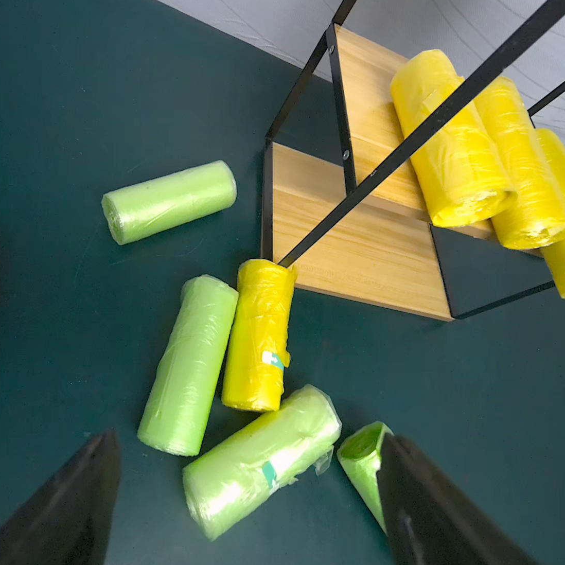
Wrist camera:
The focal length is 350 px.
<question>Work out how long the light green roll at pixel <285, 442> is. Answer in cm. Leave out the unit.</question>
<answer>14.0</answer>
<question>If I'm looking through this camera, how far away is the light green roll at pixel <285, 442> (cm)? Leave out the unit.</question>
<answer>28.9</answer>
